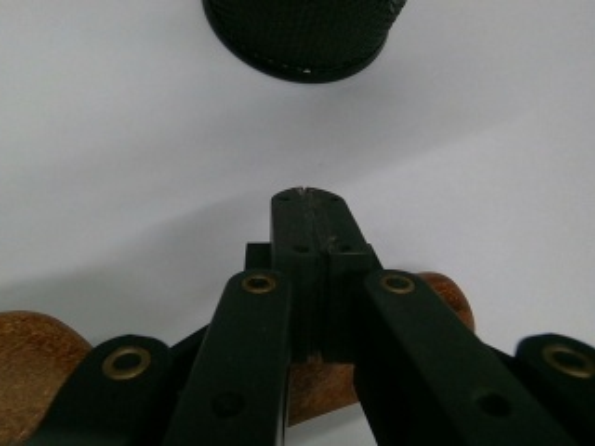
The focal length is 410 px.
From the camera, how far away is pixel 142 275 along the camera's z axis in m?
0.127

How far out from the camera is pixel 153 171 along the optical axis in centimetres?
13.8

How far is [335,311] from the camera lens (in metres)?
0.078

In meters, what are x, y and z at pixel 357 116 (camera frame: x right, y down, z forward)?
(0.024, -0.044, 0.166)

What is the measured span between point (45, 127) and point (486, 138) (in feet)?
0.572

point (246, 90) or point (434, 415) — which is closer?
point (434, 415)

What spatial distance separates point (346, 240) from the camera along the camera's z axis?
0.082 meters

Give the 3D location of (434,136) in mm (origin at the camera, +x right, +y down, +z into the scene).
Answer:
(57, -36, 173)

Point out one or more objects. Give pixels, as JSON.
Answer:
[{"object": "brush handle", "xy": [441, 287]}]

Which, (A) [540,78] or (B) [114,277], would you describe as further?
(A) [540,78]

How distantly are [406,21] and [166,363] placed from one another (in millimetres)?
187

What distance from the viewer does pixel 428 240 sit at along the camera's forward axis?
0.514ft

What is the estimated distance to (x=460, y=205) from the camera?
16.5 cm

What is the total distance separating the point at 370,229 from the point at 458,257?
3.6 centimetres

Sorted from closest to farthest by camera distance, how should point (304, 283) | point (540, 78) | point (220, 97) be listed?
1. point (304, 283)
2. point (220, 97)
3. point (540, 78)

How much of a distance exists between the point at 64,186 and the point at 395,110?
13.0 cm

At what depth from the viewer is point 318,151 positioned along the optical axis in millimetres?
157

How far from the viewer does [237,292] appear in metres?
0.069
